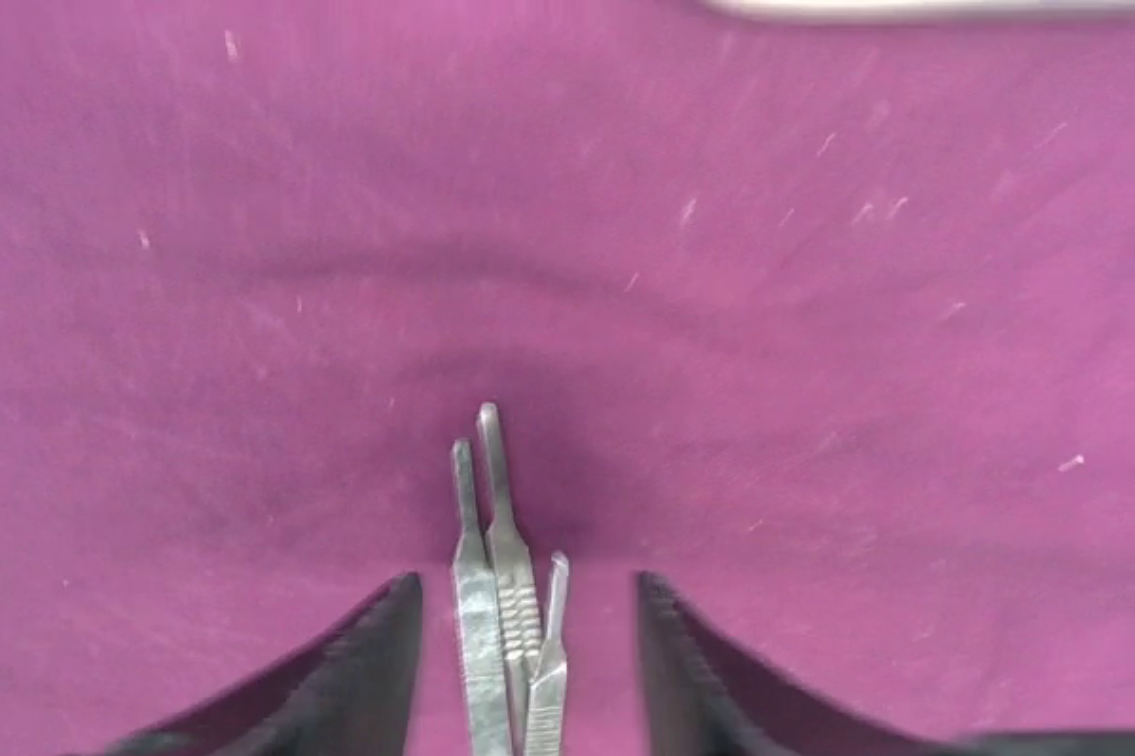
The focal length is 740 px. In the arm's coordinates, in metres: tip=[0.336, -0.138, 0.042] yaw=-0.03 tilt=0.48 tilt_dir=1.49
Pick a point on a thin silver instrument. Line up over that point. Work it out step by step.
Thin silver instrument: pixel (472, 576)
Spot straight below the gripper: (532, 518)
Gap right in the image ≈ -0.015 m
Gap up in the image ≈ -0.015 m
Image right, in the arm's axes = (cos(yaw), sin(yaw)) = (cos(-0.03), sin(-0.03)) = (1.000, -0.030)
Image up, in the arm's axes = (-sin(yaw), cos(yaw)) = (0.030, 1.000)
Move = gap right · image right + gap up · image up = -0.015 · (1.000, -0.030) + (-0.015) · (0.030, 1.000) = (-0.015, -0.015) m
Goal = tip + move = (0.336, -0.138) + (-0.015, -0.015) = (0.321, -0.153) m
Distance to move = √((-0.015)² + (-0.015)²) = 0.021 m
Lined up before the move (within 0.02 m)? 0.021 ≥ 0.02, so no
